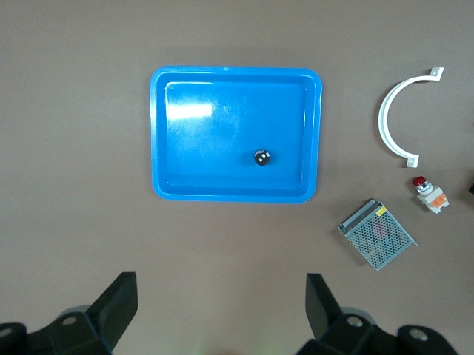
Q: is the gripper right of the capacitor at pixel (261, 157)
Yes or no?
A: no
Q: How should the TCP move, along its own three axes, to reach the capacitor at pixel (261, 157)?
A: right: 5.1 centimeters, then up: 7.3 centimeters, then forward: 39.7 centimeters
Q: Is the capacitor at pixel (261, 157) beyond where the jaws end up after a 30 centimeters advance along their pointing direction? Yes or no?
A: yes
